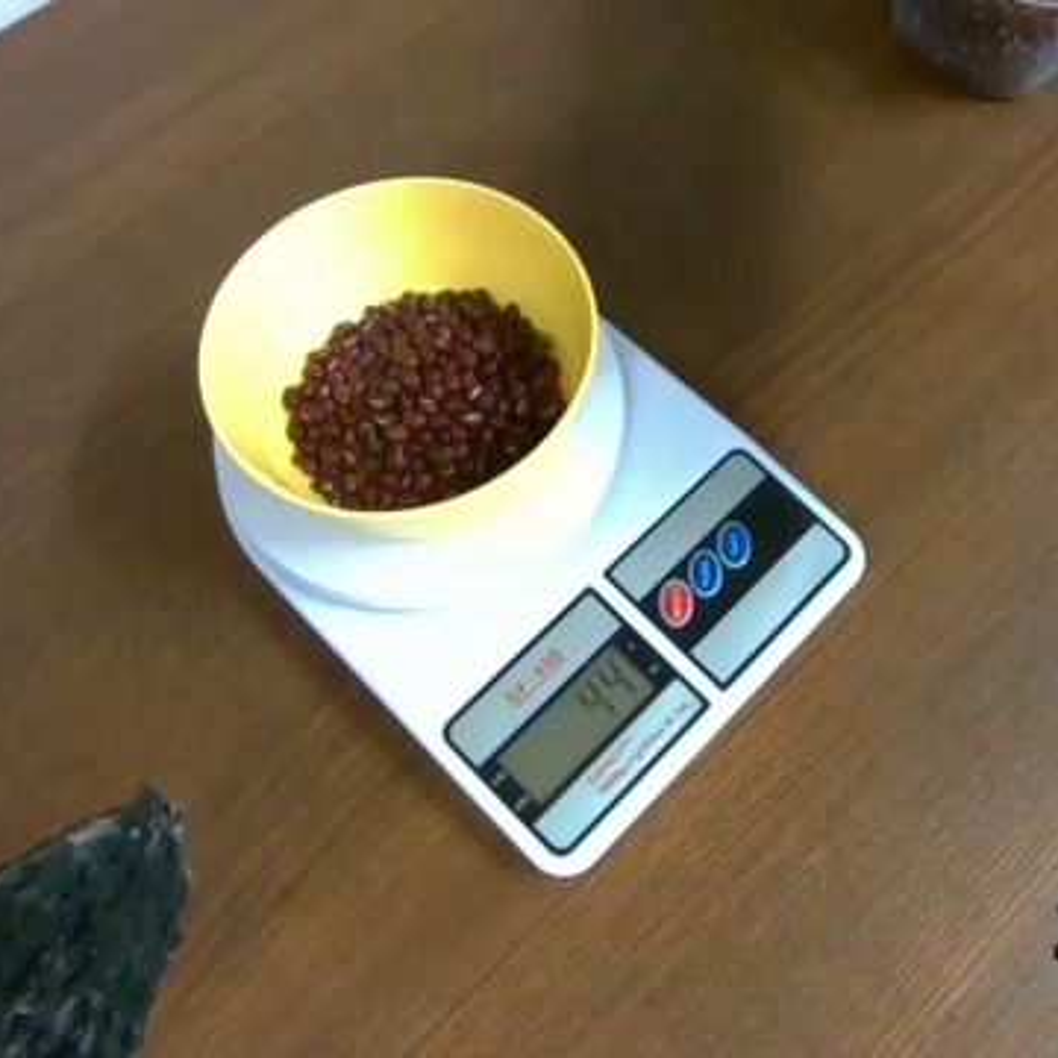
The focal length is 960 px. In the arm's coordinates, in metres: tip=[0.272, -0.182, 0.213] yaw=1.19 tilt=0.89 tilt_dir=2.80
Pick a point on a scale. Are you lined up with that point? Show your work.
Scale: at (562, 642)
Going straight down, the gripper lands at: (667, 937)
Offset right in the picture ≈ -0.033 m
Offset up in the picture ≈ 0.088 m
Picture right, in the arm's axes = (cos(yaw), sin(yaw)) = (cos(1.19), sin(1.19)) = (0.372, 0.928)
Picture up, in the arm's axes = (-sin(yaw), cos(yaw)) = (-0.928, 0.372)
Move = offset right * picture right + offset up * picture up = -0.033 * (0.372, 0.928) + 0.088 * (-0.928, 0.372) = (-0.094, 0.002) m
Target = tip + move = (0.272, -0.182) + (-0.094, 0.002) = (0.178, -0.180) m
Length of the move = sqrt((-0.094)^2 + 0.002^2) = 0.094 m
Lined up (within 0.02 m)? 0.094 >= 0.02, so no
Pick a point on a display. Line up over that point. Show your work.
Display: at (609, 692)
Going straight down, the gripper lands at: (667, 937)
Offset right in the picture ≈ -0.017 m
Offset up in the picture ≈ 0.073 m
Picture right, in the arm's axes = (cos(yaw), sin(yaw)) = (cos(1.19), sin(1.19)) = (0.372, 0.928)
Picture up, in the arm's axes = (-sin(yaw), cos(yaw)) = (-0.928, 0.372)
Move = offset right * picture right + offset up * picture up = -0.017 * (0.372, 0.928) + 0.073 * (-0.928, 0.372) = (-0.074, 0.011) m
Target = tip + move = (0.272, -0.182) + (-0.074, 0.011) = (0.198, -0.171) m
Length of the move = sqrt((-0.074)^2 + 0.011^2) = 0.075 m
Lined up before the move (within 0.02 m)? 0.075 >= 0.02, so no
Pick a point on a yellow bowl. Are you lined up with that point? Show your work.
Yellow bowl: at (418, 233)
Going straight down, the gripper lands at: (667, 937)
Offset right in the picture ≈ -0.081 m
Offset up in the picture ≈ 0.215 m
Picture right, in the arm's axes = (cos(yaw), sin(yaw)) = (cos(1.19), sin(1.19)) = (0.372, 0.928)
Picture up, in the arm's axes = (-sin(yaw), cos(yaw)) = (-0.928, 0.372)
Move = offset right * picture right + offset up * picture up = -0.081 * (0.372, 0.928) + 0.215 * (-0.928, 0.372) = (-0.230, 0.005) m
Target = tip + move = (0.272, -0.182) + (-0.230, 0.005) = (0.042, -0.177) m
Length of the move = sqrt((-0.230)^2 + 0.005^2) = 0.230 m
Lined up (within 0.02 m)? 0.230 >= 0.02, so no
